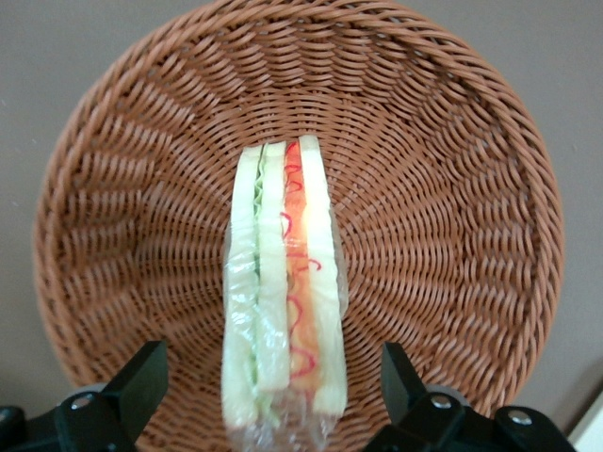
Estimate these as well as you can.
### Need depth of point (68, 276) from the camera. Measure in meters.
0.203

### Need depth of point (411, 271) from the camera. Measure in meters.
0.247

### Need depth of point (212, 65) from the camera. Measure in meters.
0.205

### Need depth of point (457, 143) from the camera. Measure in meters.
0.224

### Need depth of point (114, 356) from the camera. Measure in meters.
0.219

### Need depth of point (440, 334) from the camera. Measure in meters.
0.250

